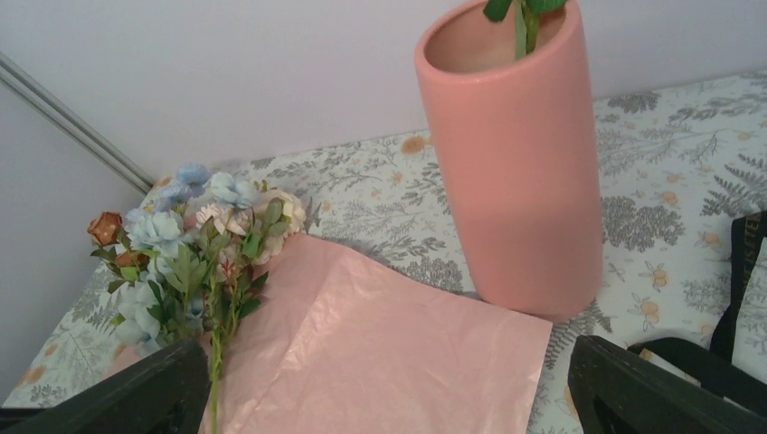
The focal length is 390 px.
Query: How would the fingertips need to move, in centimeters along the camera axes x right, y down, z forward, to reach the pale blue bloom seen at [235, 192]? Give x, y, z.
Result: (-18.9, -6.9, 39.0)
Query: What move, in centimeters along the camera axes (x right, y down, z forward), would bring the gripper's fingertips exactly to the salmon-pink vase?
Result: (6.1, -9.1, 10.0)
